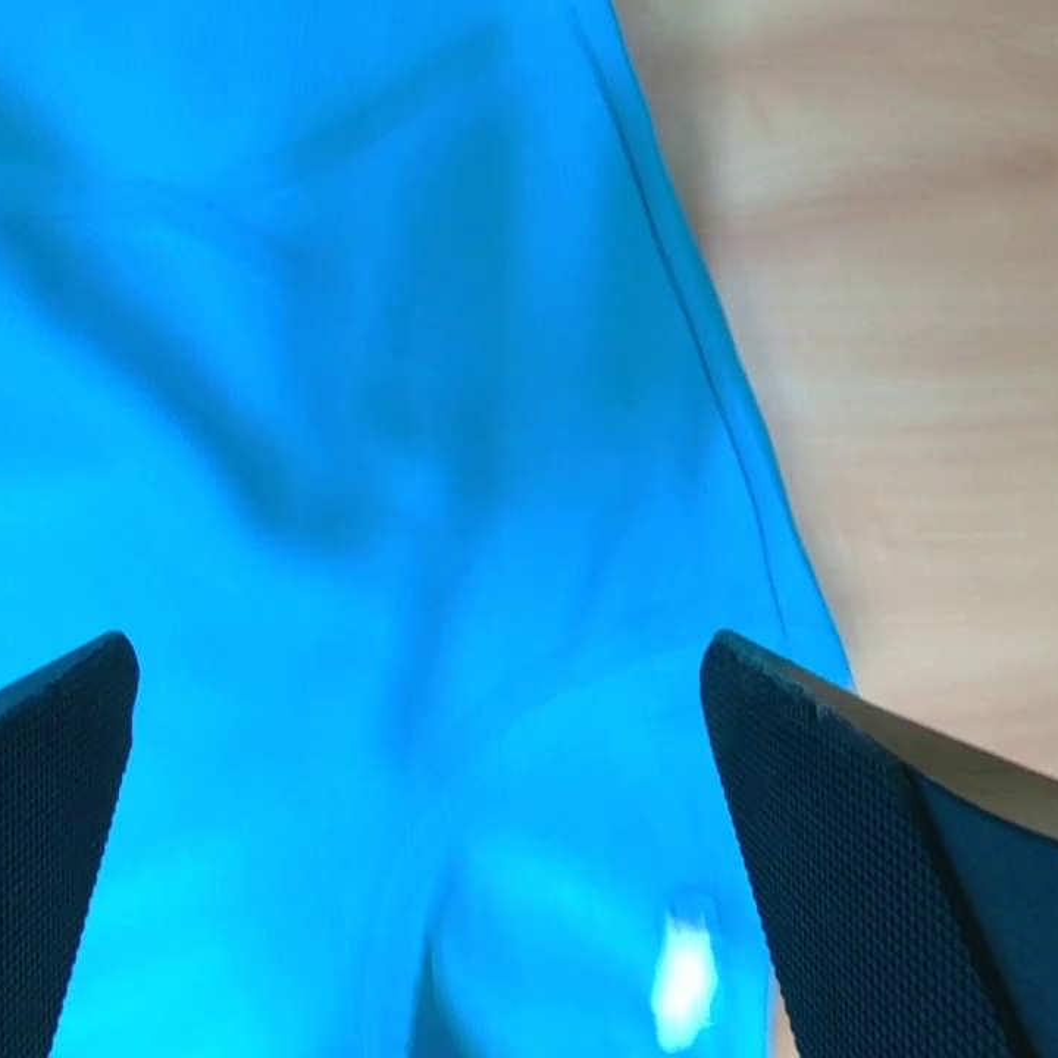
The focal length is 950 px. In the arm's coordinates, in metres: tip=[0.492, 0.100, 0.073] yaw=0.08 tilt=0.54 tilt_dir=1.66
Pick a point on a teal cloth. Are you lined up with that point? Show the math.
Teal cloth: at (416, 861)
Spot straight below the gripper: (428, 523)
Error right in the image ~ -0.004 m
Error up in the image ~ -0.089 m
Image right, in the arm's axes = (cos(yaw), sin(yaw)) = (cos(0.08), sin(0.08)) = (0.997, 0.080)
Image up, in the arm's axes = (-sin(yaw), cos(yaw)) = (-0.080, 0.997)
Move = error right * image right + error up * image up = -0.004 * (0.997, 0.080) + (-0.089) * (-0.080, 0.997) = (0.003, -0.089) m
New position = tip + move = (0.492, 0.100) + (0.003, -0.089) = (0.495, 0.011) m
Distance to move = sqrt(0.003**2 + (-0.089)**2) = 0.089 m
Lined up (within 0.02 m)? 0.089 >= 0.02, so no
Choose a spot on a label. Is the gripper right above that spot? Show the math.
Label: at (684, 980)
Spot straight below the gripper: (428, 523)
Error right in the image ~ 0.065 m
Error up in the image ~ -0.128 m
Image right, in the arm's axes = (cos(yaw), sin(yaw)) = (cos(0.08), sin(0.08)) = (0.997, 0.080)
Image up, in the arm's axes = (-sin(yaw), cos(yaw)) = (-0.080, 0.997)
Move = error right * image right + error up * image up = 0.065 * (0.997, 0.080) + (-0.128) * (-0.080, 0.997) = (0.075, -0.122) m
New position = tip + move = (0.492, 0.100) + (0.075, -0.122) = (0.567, -0.022) m
Distance to move = sqrt(0.075**2 + (-0.122)**2) = 0.143 m
Lined up (within 0.02 m)? 0.143 >= 0.02, so no
